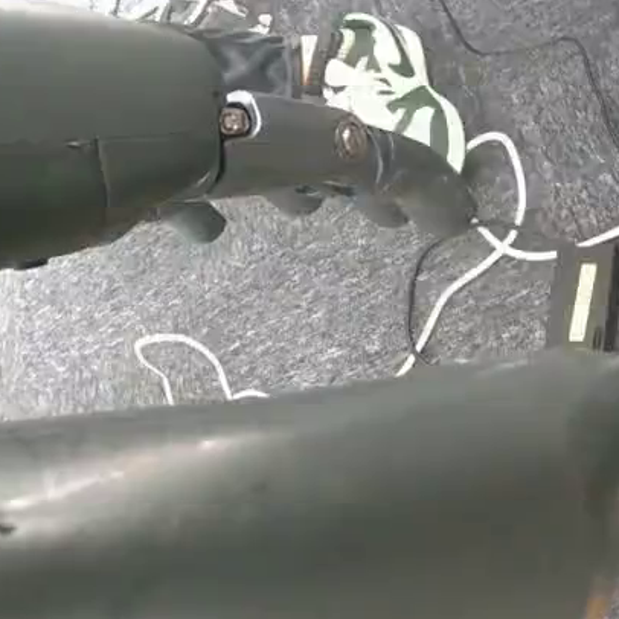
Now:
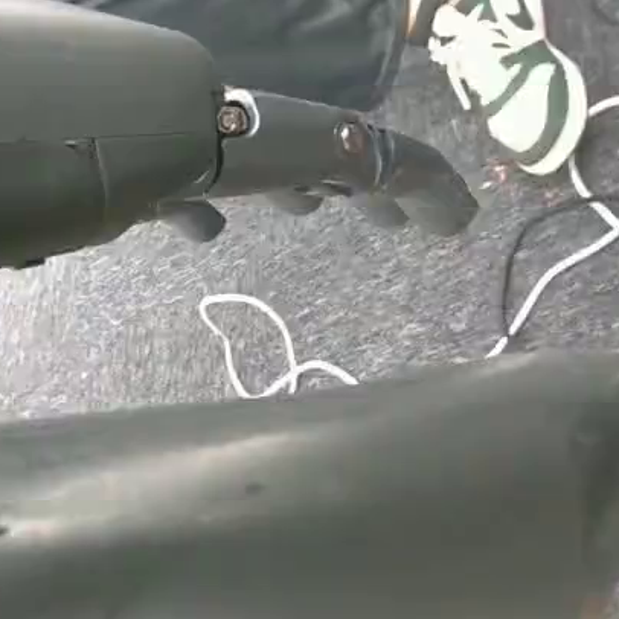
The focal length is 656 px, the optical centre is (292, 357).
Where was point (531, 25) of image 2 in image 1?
[412, 72]
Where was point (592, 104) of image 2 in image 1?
[468, 140]
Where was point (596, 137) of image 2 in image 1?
[478, 168]
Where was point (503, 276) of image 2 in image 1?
[408, 298]
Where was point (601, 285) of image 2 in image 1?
[491, 300]
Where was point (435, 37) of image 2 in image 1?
[328, 87]
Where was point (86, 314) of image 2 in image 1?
[32, 363]
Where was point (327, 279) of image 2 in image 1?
[254, 313]
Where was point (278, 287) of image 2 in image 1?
[210, 323]
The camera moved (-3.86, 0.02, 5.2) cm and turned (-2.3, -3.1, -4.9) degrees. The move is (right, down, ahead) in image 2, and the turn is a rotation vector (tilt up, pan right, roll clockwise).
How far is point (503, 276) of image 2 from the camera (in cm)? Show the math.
Same point in image 1: (408, 298)
Lens distortion: small
Without the rotation = (408, 298) rotated by (2.3, 3.1, 4.9) degrees = (451, 282)
Shift in x = 451 - 503 = -52 px
Pixels from centre = 451 - 292 = 159 px
Depth = (focal length * move right - pixels from centre * move ahead) / shift = (656 * (-3.86) - 159 * 5.2) / (-52) = (-2532.16 - 826.8) / (-52) = -3358.96 / (-52) = 64.6 cm
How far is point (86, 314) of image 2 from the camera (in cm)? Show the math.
Same point in image 1: (32, 363)
Lens distortion: small
Without the rotation = (32, 363) rotated by (2.3, 3.1, 4.9) degrees = (73, 316)
Shift in x = 73 - 86 = -13 px
Pixels from centre = 73 - 292 = -219 px
Depth = (focal length * move right - pixels from centre * move ahead) / shift = (656 * (-3.86) - (-219) * 5.2) / (-13) = (-2532.16 - (-1138.8)) / (-13) = -1393.36 / (-13) = 107.2 cm
